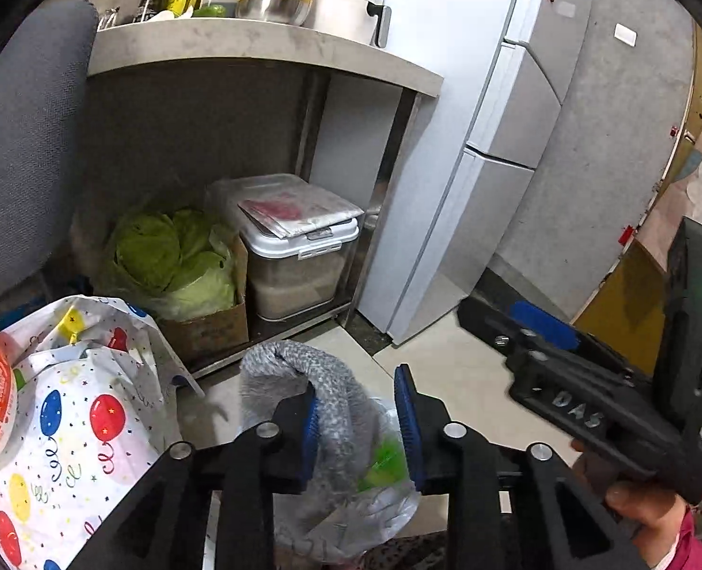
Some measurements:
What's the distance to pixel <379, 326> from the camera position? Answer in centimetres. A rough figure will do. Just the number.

89

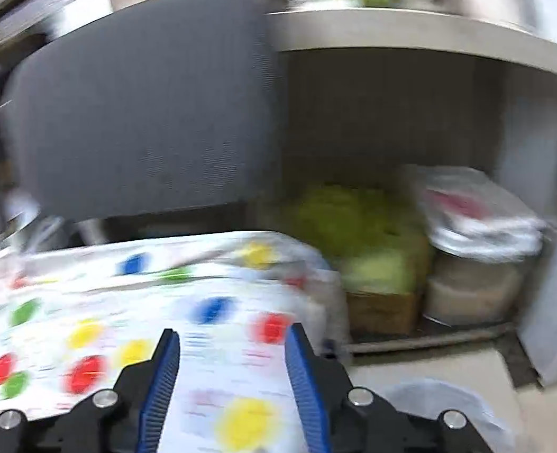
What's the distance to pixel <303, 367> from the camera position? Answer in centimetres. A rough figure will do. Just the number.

9

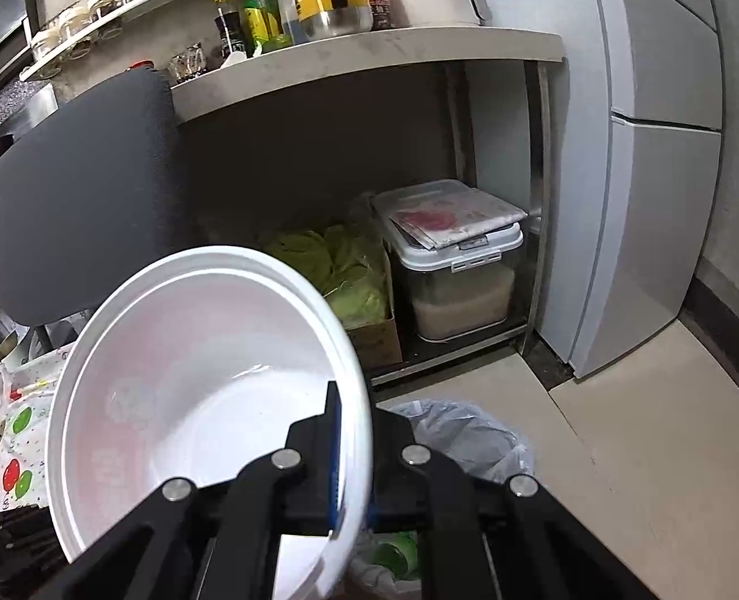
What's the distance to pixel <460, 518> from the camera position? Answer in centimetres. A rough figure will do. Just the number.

6

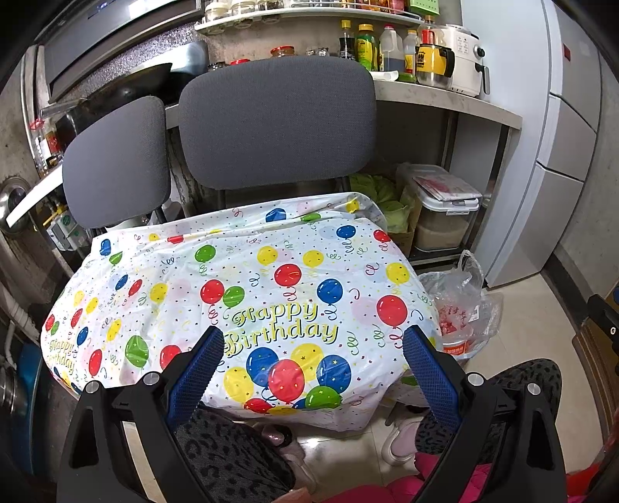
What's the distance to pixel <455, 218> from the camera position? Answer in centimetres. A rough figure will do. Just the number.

78

